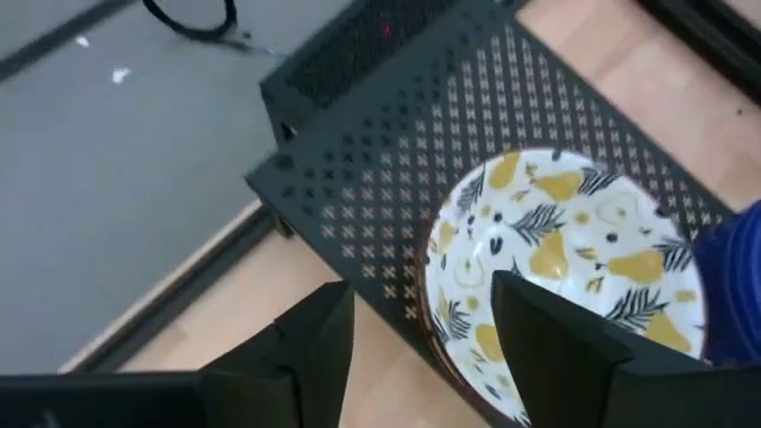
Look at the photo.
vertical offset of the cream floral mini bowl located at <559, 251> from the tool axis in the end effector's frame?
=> 39 mm down
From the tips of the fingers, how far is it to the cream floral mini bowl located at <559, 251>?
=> 145 mm
